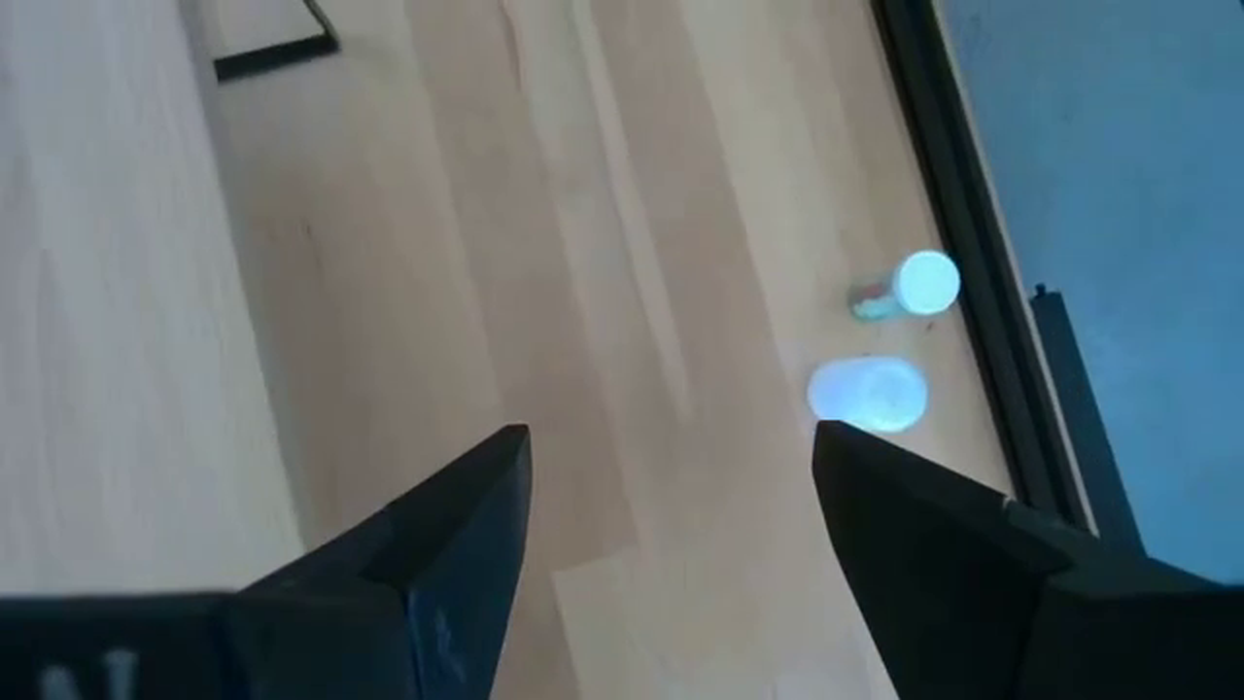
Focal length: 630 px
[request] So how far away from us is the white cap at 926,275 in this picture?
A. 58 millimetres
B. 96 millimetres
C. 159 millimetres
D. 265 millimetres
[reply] D
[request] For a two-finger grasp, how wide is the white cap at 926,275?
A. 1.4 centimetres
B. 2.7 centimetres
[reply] B
